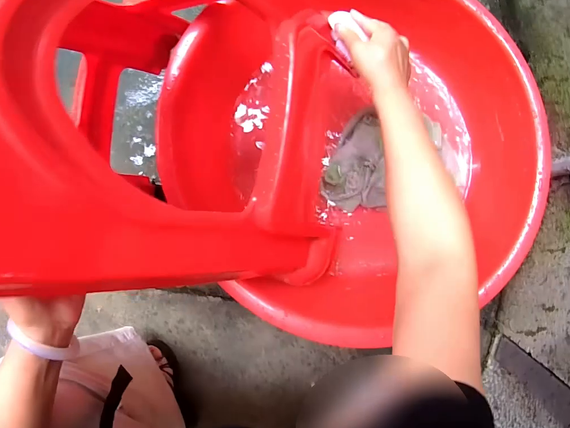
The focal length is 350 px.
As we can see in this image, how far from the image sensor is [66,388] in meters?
0.324

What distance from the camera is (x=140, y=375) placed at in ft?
1.695

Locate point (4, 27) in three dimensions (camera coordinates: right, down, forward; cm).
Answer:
(-13.1, -10.0, 11.1)

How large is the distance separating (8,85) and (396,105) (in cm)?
34.0

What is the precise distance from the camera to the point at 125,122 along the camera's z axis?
70.1 cm

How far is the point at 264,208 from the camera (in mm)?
336

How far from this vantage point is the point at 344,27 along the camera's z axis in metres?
0.391

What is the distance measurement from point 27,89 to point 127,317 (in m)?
0.643

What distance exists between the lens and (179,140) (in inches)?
19.79

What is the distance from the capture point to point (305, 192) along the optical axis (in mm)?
384

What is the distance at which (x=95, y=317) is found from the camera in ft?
2.213

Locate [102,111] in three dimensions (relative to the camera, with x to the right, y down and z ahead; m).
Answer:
(-0.310, -0.188, 0.526)

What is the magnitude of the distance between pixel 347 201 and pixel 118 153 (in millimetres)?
501

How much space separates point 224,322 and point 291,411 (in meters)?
0.237

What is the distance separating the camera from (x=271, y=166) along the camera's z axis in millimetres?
330

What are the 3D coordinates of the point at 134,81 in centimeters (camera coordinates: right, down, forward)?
(-33.9, -32.1, 71.6)
